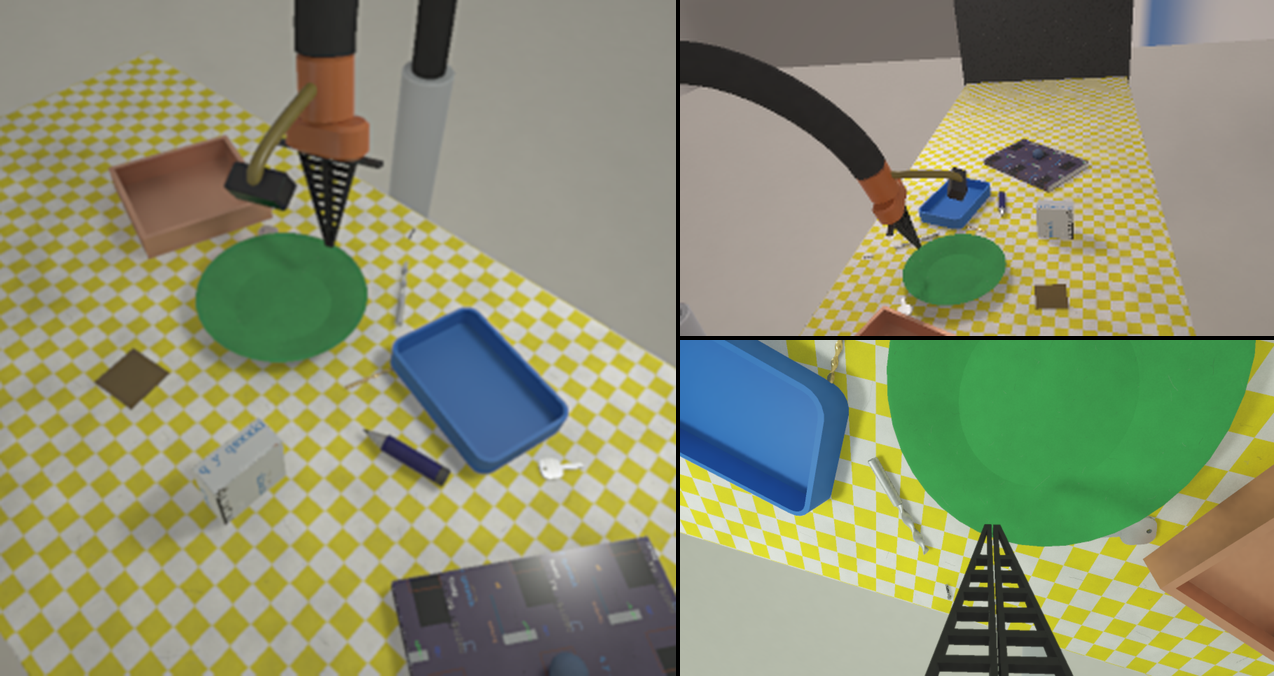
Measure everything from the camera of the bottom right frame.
The key at (x=1138, y=532) vs pixel (x=928, y=587): is the first one farther from the camera? Return a boolean.
Answer:
False
Under 79 centimetres from the camera, pixel (x=688, y=533)? Return a boolean.
Answer:
True
What's the camera depth reading for the plate at (x=1062, y=427)? Answer in cm. Reply in plain English.
Answer:
The depth of the plate at (x=1062, y=427) is 17.3 centimetres.
